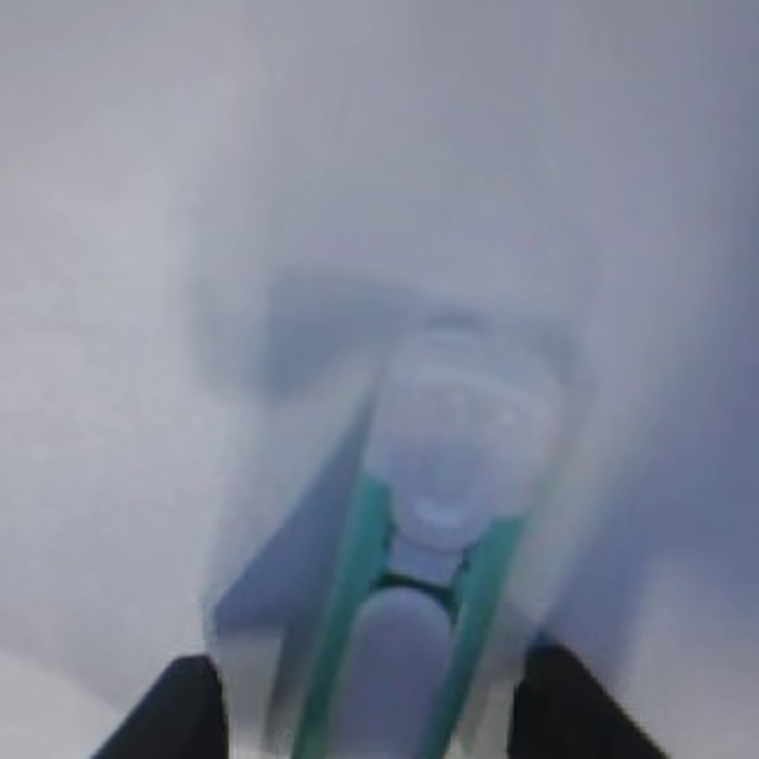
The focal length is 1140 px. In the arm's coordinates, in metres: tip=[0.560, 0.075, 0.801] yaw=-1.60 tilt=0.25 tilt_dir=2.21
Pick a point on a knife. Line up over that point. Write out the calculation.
Knife: at (405, 631)
Spot straight below the gripper: (362, 686)
Offset right in the image ≈ 0.005 m
Offset up in the image ≈ 0.016 m
Image right, in the arm's axes = (cos(yaw), sin(yaw)) = (cos(-1.60), sin(-1.60)) = (-0.029, -1.000)
Image up, in the arm's axes = (-sin(yaw), cos(yaw)) = (1.000, -0.029)
Move = offset right * image right + offset up * image up = 0.005 * (-0.029, -1.000) + 0.016 * (1.000, -0.029) = (0.016, -0.005) m
Goal = tip + move = (0.560, 0.075) + (0.016, -0.005) = (0.576, 0.070) m
Distance to move = sqrt(0.016^2 + (-0.005)^2) = 0.017 m
Already lined up (within 0.02 m)? 0.017 < 0.02, so yes
